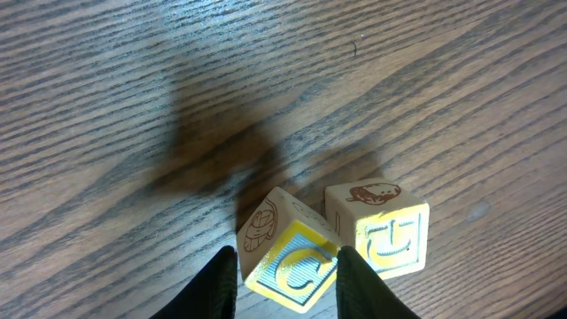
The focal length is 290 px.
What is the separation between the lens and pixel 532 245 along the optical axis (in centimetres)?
16.8

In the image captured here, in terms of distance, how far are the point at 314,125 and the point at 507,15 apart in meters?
0.097

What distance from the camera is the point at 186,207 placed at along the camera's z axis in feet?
0.375

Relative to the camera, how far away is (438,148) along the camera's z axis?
134 millimetres

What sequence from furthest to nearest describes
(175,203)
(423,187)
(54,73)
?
1. (423,187)
2. (175,203)
3. (54,73)

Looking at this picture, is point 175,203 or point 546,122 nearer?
point 175,203

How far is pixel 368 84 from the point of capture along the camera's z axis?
0.117 m

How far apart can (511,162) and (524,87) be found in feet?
0.124

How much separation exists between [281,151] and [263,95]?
23 mm

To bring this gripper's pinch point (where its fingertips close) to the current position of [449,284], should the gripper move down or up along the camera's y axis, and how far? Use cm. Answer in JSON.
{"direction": "down", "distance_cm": 3.7}

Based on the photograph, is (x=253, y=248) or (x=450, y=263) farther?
(x=450, y=263)

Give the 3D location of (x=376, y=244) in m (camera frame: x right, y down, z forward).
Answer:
(0.033, 0.030, 0.103)

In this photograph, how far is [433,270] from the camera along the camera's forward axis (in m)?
0.156

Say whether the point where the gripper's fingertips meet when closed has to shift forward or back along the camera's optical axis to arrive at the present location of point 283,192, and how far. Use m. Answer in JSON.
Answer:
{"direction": "forward", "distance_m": 0.020}

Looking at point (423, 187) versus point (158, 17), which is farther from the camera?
point (423, 187)

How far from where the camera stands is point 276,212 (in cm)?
10.5

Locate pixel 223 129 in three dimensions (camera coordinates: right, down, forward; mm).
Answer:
(-23, -12, 109)

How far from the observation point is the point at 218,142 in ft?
0.360

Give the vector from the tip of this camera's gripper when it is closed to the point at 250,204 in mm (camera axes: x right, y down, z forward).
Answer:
(-13, -15, 25)

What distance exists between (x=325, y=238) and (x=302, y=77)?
2.36 inches

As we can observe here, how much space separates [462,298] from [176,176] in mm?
174

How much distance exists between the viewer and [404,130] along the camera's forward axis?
127mm

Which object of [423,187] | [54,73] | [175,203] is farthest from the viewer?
[423,187]

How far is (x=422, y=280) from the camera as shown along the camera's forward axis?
156mm

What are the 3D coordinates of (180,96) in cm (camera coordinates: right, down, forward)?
(-3.7, -2.3, 10.2)

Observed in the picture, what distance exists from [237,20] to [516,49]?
0.124 meters

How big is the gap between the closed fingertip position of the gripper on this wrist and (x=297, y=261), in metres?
0.005
